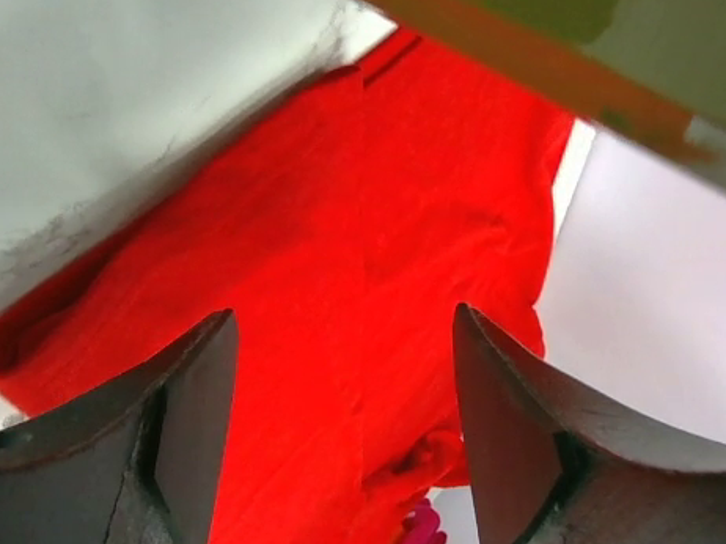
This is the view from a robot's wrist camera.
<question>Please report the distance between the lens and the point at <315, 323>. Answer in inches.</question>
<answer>About 10 in.</answer>
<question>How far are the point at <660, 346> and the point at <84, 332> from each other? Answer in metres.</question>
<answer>Around 0.58 m, point to point.</answer>
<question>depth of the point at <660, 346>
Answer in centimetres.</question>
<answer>Estimated at 60 cm.</answer>
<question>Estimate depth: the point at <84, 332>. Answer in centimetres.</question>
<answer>The point at <84, 332> sits about 15 cm away.</answer>
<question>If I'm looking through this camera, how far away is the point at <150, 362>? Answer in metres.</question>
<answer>I'd estimate 0.11 m.</answer>
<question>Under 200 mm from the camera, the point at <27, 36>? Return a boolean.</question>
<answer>true</answer>
